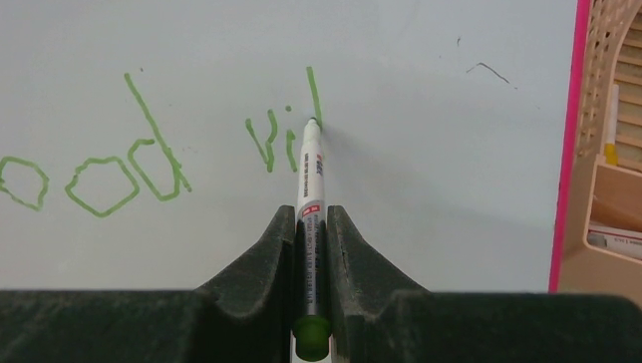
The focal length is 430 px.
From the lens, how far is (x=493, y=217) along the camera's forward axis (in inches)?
9.75

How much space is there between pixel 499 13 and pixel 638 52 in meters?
0.329

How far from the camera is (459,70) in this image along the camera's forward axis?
0.211 meters

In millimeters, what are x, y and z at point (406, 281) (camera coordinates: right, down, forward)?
(16, 19, 84)

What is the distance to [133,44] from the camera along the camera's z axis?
8.00 inches

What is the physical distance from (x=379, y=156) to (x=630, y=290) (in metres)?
0.225

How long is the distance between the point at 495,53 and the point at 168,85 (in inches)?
6.31

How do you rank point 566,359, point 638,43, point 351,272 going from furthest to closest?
point 638,43, point 351,272, point 566,359

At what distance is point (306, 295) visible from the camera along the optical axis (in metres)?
0.108

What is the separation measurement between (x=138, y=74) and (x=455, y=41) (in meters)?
0.154

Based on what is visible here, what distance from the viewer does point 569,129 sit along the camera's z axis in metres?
0.225

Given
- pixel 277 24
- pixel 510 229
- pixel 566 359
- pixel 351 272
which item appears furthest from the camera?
pixel 510 229

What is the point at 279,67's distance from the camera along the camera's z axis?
0.209 metres

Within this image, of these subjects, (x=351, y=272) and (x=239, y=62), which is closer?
(x=351, y=272)

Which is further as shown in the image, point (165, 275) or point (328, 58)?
point (165, 275)

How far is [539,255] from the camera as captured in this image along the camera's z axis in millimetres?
261

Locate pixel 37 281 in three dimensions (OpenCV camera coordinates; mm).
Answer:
(-173, 61, 261)

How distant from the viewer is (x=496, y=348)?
0.032 metres

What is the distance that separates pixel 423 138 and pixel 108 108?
0.162 m

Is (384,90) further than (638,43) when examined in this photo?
No

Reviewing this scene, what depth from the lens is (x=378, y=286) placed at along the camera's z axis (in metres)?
0.081

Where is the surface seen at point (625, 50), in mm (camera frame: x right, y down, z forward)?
(304, -131, 428)

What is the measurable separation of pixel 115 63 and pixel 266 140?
0.269 ft
